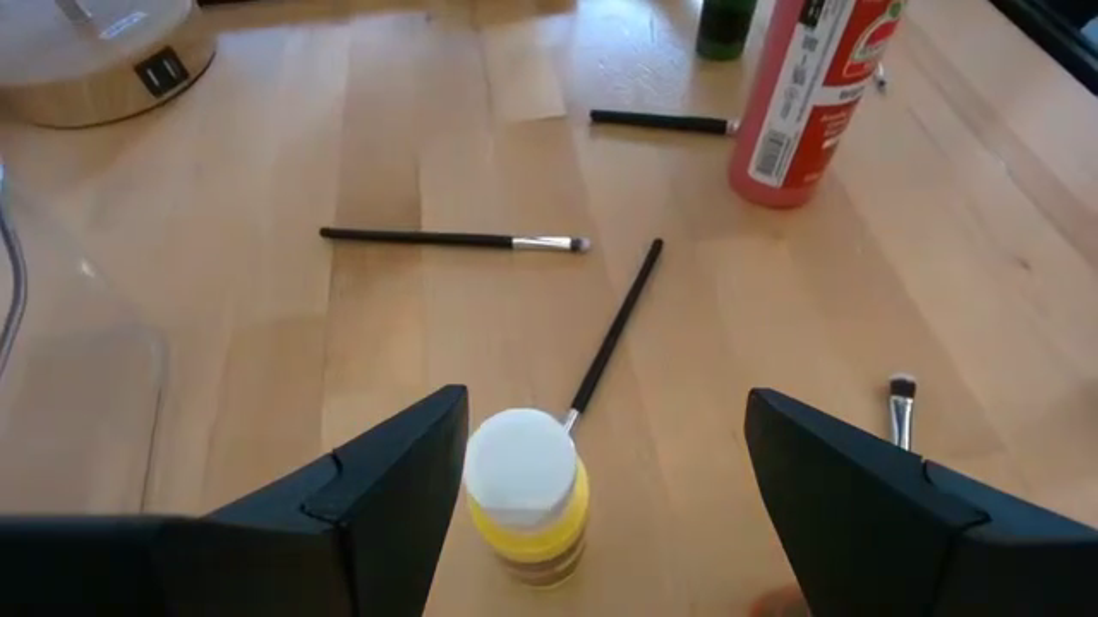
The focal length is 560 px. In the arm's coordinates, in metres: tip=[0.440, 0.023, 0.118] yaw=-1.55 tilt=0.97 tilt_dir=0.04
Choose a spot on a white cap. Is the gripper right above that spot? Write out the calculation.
White cap: pixel (520, 451)
Where the gripper would land: (594, 554)
Error right in the image ≈ -0.019 m
Error up in the image ≈ 0.001 m
Image right, in the arm's axes = (cos(yaw), sin(yaw)) = (cos(-1.55), sin(-1.55)) = (0.021, -1.000)
Image up, in the arm's axes = (-sin(yaw), cos(yaw)) = (1.000, 0.021)
Move = error right * image right + error up * image up = -0.019 * (0.021, -1.000) + 0.001 * (1.000, 0.021) = (0.001, 0.019) m
Target = tip + move = (0.440, 0.023) + (0.001, 0.019) = (0.441, 0.042) m
Length of the move = sqrt(0.001^2 + 0.019^2) = 0.019 m
Lined up (within 0.02 m)? 0.019 < 0.02, so yes
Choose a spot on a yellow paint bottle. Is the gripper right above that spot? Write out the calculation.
Yellow paint bottle: pixel (527, 491)
Where the gripper would land: (594, 554)
Error right in the image ≈ -0.017 m
Error up in the image ≈ -0.008 m (measured parallel to the ground, though from here the point appears above the landing spot)
Image right, in the arm's axes = (cos(yaw), sin(yaw)) = (cos(-1.55), sin(-1.55)) = (0.021, -1.000)
Image up, in the arm's axes = (-sin(yaw), cos(yaw)) = (1.000, 0.021)
Move = error right * image right + error up * image up = -0.017 * (0.021, -1.000) + (-0.008) * (1.000, 0.021) = (-0.008, 0.017) m
Target = tip + move = (0.440, 0.023) + (-0.008, 0.017) = (0.432, 0.040) m
Length of the move = sqrt((-0.008)^2 + 0.017^2) = 0.019 m
Lined up (within 0.02 m)? 0.019 < 0.02, so yes
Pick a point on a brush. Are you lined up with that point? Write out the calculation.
Brush: pixel (901, 384)
Where the gripper would land: (594, 554)
Error right in the image ≈ 0.134 m
Error up in the image ≈ 0.064 m
Image right, in the arm's axes = (cos(yaw), sin(yaw)) = (cos(-1.55), sin(-1.55)) = (0.021, -1.000)
Image up, in the arm's axes = (-sin(yaw), cos(yaw)) = (1.000, 0.021)
Move = error right * image right + error up * image up = 0.134 * (0.021, -1.000) + 0.064 * (1.000, 0.021) = (0.067, -0.133) m
Target = tip + move = (0.440, 0.023) + (0.067, -0.133) = (0.507, -0.110) m
Length of the move = sqrt(0.067^2 + (-0.133)^2) = 0.149 m
Lined up (within 0.02 m)? 0.149 >= 0.02, so no
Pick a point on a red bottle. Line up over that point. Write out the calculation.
Red bottle: pixel (829, 35)
Where the gripper would land: (594, 554)
Error right in the image ≈ 0.100 m
Error up in the image ≈ 0.170 m
Image right, in the arm's axes = (cos(yaw), sin(yaw)) = (cos(-1.55), sin(-1.55)) = (0.021, -1.000)
Image up, in the arm's axes = (-sin(yaw), cos(yaw)) = (1.000, 0.021)
Move = error right * image right + error up * image up = 0.100 * (0.021, -1.000) + 0.170 * (1.000, 0.021) = (0.172, -0.096) m
Target = tip + move = (0.440, 0.023) + (0.172, -0.096) = (0.612, -0.073) m
Length of the move = sqrt(0.172^2 + (-0.096)^2) = 0.197 m
Lined up to begin with (within 0.02 m)? 0.197 >= 0.02, so no
